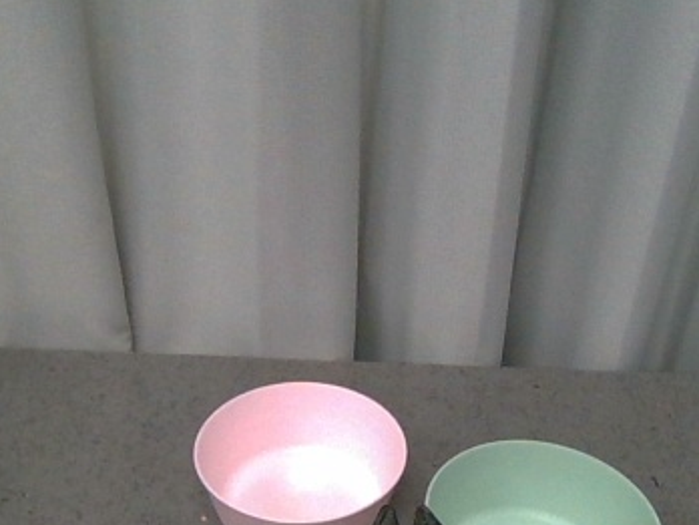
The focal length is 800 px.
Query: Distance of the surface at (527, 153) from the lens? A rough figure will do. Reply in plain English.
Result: The estimated depth of the surface at (527, 153) from the camera is 551 mm.
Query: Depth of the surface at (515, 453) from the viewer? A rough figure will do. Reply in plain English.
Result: The surface at (515, 453) has a depth from the camera of 449 mm.
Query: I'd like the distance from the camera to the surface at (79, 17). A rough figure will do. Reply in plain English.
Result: In camera coordinates, the surface at (79, 17) has a depth of 502 mm.
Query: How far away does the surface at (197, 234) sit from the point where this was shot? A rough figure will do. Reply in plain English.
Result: Judging by eye, the surface at (197, 234) is 569 mm from the camera.
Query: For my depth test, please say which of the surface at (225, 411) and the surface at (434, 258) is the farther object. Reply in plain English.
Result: Comparing the surface at (225, 411) with the surface at (434, 258), the object at greater depth is the surface at (434, 258).
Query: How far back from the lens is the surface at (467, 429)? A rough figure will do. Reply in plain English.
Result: The range from the camera to the surface at (467, 429) is 540 mm.
